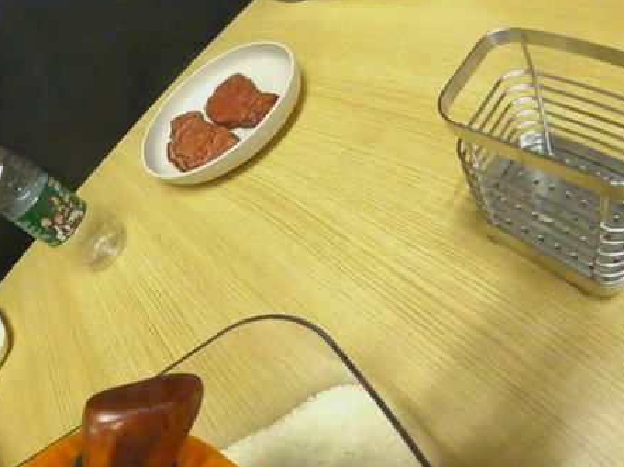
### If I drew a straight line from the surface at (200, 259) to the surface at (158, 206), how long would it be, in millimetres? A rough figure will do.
Around 123 millimetres.

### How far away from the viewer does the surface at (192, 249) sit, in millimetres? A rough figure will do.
Around 388 millimetres.

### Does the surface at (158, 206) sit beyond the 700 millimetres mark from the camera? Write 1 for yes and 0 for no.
0

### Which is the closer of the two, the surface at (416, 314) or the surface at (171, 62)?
The surface at (416, 314).

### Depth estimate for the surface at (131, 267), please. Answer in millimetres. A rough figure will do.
Around 418 millimetres.

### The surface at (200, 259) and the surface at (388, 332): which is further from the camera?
The surface at (200, 259).

